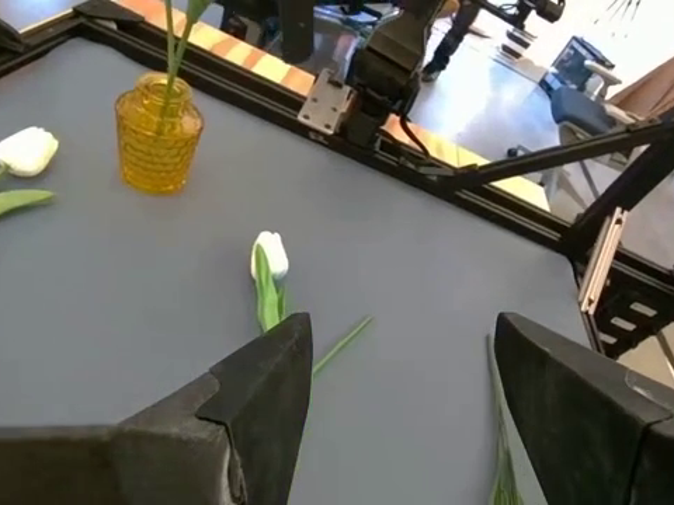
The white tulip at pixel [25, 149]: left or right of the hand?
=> Left.
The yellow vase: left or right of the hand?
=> Left.
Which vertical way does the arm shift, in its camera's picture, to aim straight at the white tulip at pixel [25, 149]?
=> Up.
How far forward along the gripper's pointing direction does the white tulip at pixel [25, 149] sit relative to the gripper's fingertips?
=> ~286 mm.
